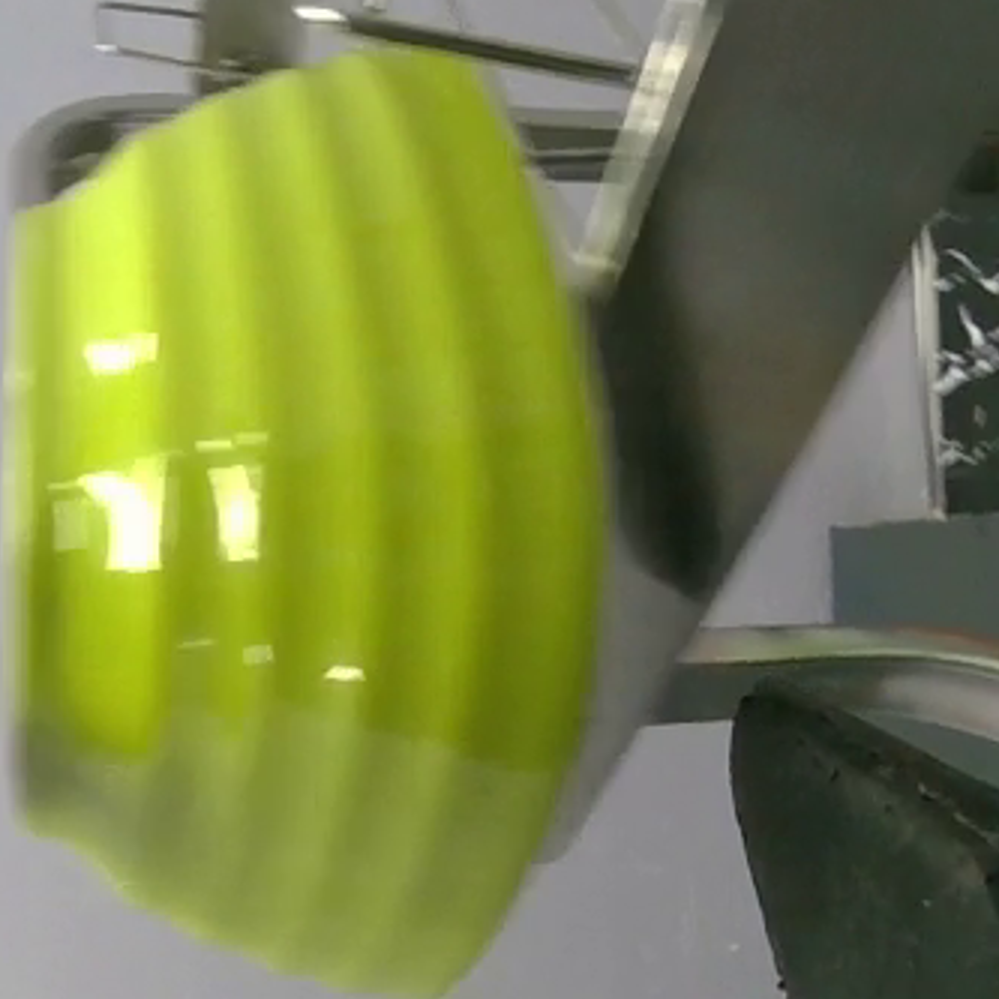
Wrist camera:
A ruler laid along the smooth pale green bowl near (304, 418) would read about 9.8 centimetres.
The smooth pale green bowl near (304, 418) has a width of 5.6 centimetres.
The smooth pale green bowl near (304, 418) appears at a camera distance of 11.6 centimetres.
